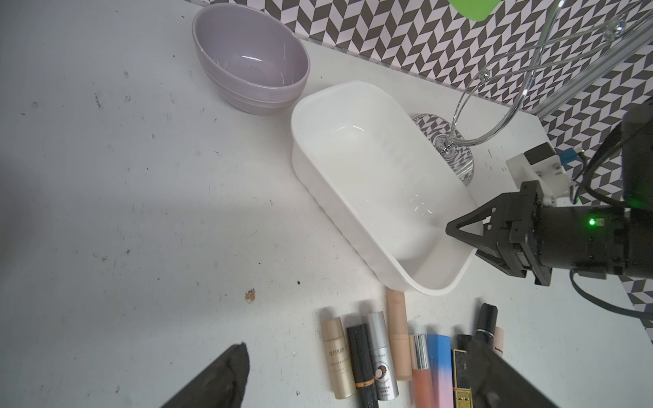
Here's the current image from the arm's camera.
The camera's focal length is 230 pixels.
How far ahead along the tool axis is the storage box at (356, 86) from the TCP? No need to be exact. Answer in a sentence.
That'd be 28 cm.
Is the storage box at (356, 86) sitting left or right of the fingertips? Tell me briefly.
Right, as far as I can tell.
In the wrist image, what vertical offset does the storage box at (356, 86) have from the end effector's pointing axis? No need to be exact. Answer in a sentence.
Move 10 cm up.
